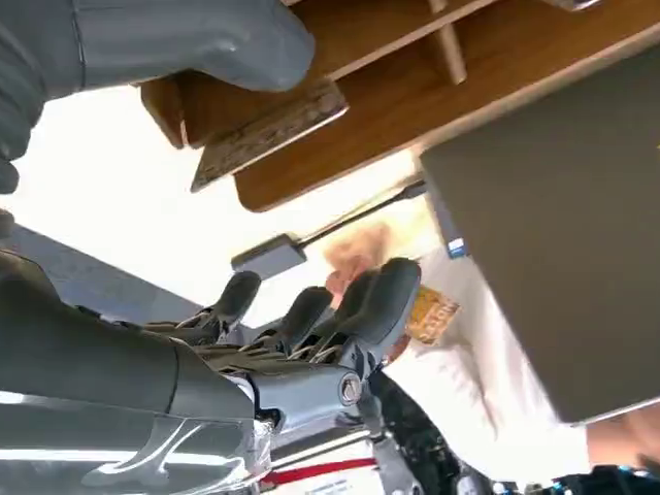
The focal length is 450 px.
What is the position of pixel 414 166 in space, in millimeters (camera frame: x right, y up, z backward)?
(81, 78, -435)

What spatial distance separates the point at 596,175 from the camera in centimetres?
31.7

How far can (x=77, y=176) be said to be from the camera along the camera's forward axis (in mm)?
317

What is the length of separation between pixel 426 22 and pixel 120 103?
0.211 metres

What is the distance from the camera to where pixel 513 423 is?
2.341 ft

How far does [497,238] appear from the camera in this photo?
31.6cm

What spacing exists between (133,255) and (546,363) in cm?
35.6

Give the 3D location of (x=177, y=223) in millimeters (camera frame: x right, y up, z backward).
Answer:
(-138, 22, -400)

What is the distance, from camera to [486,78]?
169 millimetres

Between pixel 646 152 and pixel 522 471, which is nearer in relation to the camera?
pixel 646 152

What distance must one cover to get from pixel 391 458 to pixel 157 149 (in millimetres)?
1759

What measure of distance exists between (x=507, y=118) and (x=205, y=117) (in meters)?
0.311

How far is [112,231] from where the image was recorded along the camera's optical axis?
38.1 centimetres

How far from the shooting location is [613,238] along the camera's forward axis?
0.282m

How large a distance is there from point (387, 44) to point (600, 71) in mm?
328

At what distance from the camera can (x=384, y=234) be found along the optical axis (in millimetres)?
530

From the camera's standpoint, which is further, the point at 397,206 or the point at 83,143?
the point at 397,206

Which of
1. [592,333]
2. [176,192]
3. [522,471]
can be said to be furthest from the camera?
[522,471]

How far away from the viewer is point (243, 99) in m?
0.166

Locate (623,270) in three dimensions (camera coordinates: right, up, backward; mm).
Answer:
(174, -14, -267)

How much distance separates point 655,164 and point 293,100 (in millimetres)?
274

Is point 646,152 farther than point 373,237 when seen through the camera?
No

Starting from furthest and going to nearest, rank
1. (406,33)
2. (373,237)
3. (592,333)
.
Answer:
(373,237) > (592,333) > (406,33)
